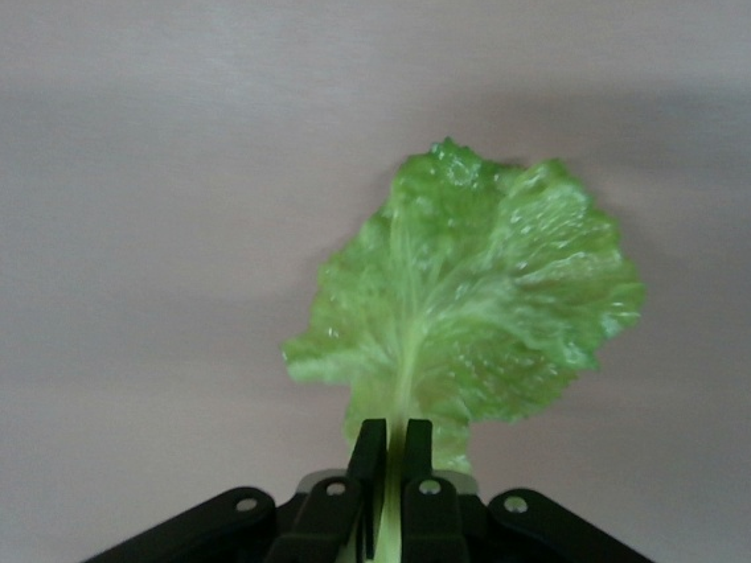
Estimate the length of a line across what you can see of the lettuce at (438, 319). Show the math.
Real span ≈ 12.3 cm
Opposite edges: (349, 402), (582, 189)
Apparent span = √((582 - 349)² + (402 - 189)²) = 316 px
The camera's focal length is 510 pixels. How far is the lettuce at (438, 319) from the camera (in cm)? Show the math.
Depth = focal length · real span / apparent span = 510 · 12.3 / 316 = 19.9 cm
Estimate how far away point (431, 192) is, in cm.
20.0
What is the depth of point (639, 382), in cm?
23.9
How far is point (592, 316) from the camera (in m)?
0.199
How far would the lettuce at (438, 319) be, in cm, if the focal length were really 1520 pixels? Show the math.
Depth = focal length · real span / apparent span = 1520 · 12.3 / 316 = 59.2 cm
